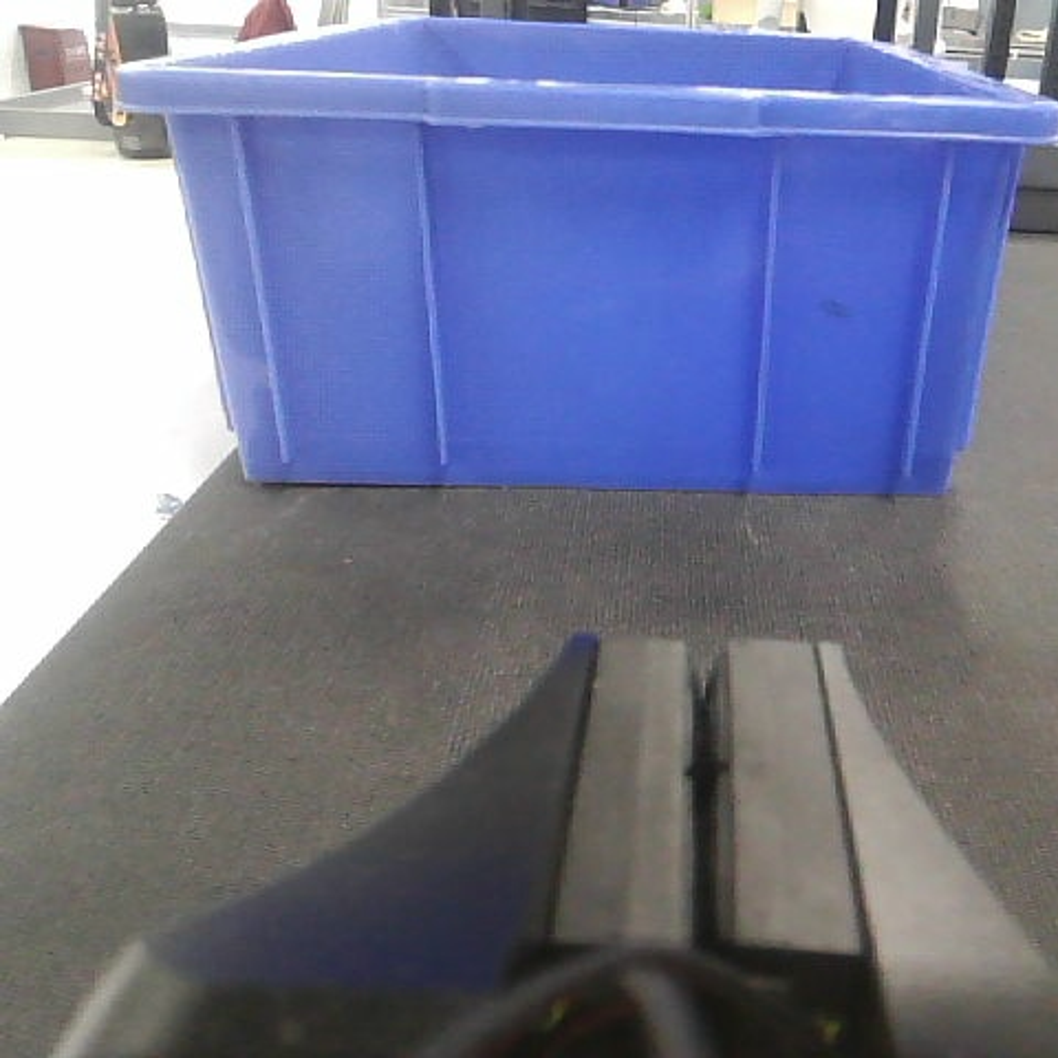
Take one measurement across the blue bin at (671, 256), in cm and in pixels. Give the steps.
True size ≈ 32.0 cm
Edge pixels: (196, 247), (1000, 263)
Apparent size = √((1000 − 196)² + (263 − 247)²) = 804 px
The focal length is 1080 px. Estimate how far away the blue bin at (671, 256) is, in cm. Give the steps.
Distance from the camera = focal length × true size / apparent size = 1080 × 32.0 / 804 = 43.0 cm
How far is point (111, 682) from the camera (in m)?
0.340
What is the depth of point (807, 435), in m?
0.479
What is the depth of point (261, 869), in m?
0.272
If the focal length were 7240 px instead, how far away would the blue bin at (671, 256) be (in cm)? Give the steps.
Distance from the camera = focal length × true size / apparent size = 7240 × 32.0 / 804 = 288.2 cm
